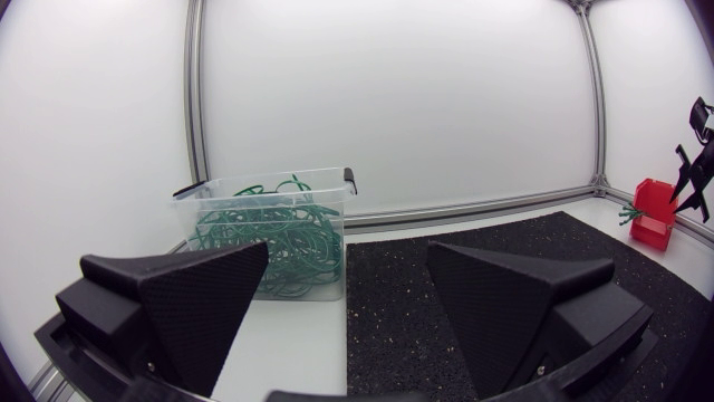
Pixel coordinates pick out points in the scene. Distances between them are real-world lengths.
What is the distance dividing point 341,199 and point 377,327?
0.166 metres

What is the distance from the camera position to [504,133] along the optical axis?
607 mm

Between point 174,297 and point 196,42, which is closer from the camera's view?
point 174,297

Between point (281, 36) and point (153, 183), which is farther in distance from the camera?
point (281, 36)

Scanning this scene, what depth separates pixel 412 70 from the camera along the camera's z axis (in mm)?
578

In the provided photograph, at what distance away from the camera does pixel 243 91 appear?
0.584 metres

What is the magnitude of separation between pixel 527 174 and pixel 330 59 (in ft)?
2.148

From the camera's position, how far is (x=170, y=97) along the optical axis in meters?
0.473

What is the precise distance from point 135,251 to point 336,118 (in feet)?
1.767

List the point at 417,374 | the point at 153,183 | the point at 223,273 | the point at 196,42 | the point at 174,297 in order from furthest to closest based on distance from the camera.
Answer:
the point at 196,42 → the point at 153,183 → the point at 417,374 → the point at 223,273 → the point at 174,297

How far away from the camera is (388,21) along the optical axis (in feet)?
1.809

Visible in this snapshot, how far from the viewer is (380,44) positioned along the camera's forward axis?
0.564 metres

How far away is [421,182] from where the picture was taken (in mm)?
633

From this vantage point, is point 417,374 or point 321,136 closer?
point 417,374

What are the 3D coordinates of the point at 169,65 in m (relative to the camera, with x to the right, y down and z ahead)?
(-0.429, -0.282, 0.453)

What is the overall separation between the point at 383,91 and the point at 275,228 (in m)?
0.434

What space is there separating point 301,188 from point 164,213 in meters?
0.330

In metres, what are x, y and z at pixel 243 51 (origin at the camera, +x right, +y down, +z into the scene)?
(-0.270, -0.341, 0.562)

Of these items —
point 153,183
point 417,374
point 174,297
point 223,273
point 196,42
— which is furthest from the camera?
point 196,42

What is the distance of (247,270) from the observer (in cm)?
8.4

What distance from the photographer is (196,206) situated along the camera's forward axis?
30.2 cm

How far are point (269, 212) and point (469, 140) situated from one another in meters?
0.543

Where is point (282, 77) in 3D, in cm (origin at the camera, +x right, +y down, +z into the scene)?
(-15.9, -26.0, 58.0)
